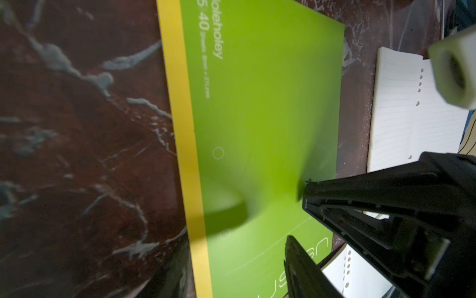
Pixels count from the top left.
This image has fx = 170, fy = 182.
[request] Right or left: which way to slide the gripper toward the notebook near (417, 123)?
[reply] right
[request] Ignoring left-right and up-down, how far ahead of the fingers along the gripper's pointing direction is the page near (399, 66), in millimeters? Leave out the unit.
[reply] 178
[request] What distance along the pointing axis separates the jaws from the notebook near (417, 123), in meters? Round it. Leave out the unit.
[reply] 0.21
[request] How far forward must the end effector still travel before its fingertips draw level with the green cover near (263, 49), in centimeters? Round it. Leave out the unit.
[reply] 6
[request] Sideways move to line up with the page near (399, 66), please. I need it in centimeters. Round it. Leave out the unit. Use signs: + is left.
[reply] -21
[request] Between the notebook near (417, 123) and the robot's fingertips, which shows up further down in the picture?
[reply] The robot's fingertips.
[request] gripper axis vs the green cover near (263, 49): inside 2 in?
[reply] No.
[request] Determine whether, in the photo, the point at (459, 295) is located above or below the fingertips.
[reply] Below.
